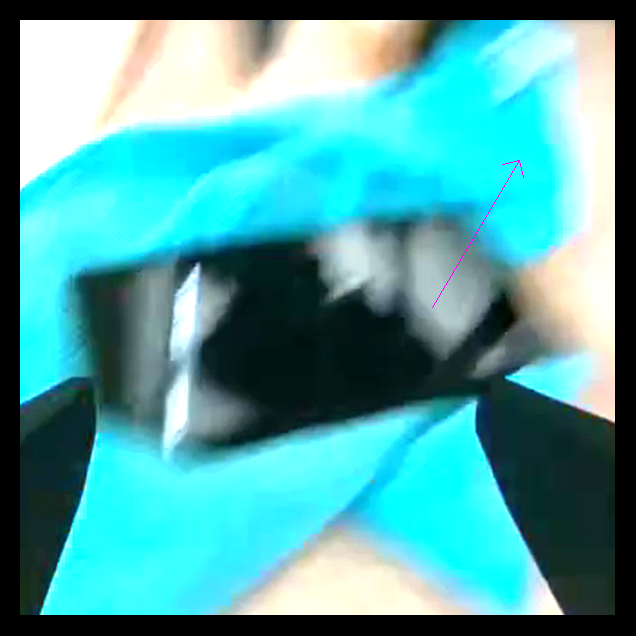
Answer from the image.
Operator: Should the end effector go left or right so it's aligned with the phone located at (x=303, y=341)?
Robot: right
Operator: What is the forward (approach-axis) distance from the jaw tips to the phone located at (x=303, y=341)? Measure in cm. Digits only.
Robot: 8.2
